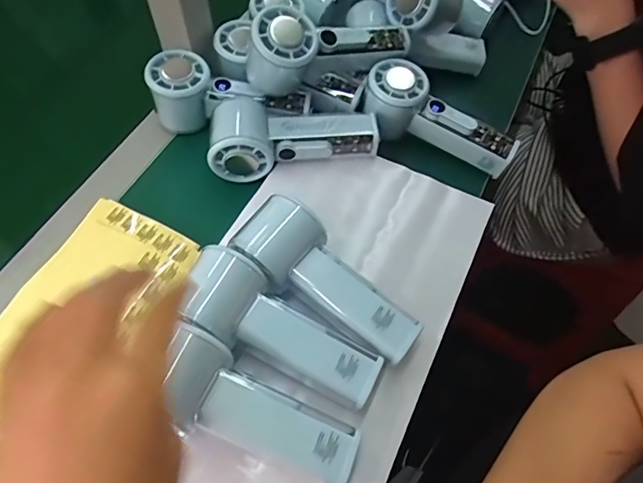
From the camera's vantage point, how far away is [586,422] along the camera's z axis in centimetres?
28.5

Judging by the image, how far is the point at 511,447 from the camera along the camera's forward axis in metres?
0.290

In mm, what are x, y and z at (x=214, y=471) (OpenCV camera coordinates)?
(-68, 146, 297)

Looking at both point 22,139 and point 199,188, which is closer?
point 199,188

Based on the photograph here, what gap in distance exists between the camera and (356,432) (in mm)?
305

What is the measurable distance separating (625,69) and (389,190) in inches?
11.07

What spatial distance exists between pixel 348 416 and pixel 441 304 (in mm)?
130

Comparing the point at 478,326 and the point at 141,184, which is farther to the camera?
the point at 478,326

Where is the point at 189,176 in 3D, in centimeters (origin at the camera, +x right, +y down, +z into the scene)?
(-14.0, -6.9, 49.3)

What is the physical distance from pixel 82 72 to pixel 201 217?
0.466m

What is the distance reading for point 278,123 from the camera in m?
0.427

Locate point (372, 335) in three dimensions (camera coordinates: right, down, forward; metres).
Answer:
(0.037, 0.068, 0.337)

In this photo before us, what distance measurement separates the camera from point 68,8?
0.726 metres

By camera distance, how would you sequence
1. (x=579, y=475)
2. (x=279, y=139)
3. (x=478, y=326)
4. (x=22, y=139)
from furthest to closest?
(x=478, y=326), (x=22, y=139), (x=279, y=139), (x=579, y=475)

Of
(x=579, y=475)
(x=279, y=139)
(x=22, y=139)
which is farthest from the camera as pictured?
(x=22, y=139)

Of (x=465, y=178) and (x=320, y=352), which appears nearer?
(x=320, y=352)

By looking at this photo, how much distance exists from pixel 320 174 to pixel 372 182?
0.049 metres

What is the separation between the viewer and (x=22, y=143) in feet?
2.735

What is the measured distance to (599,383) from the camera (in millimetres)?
297

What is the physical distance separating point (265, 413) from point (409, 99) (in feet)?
0.979

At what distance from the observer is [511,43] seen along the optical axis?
56.2 cm

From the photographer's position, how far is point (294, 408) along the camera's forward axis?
305mm

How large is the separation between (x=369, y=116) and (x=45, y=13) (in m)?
0.601
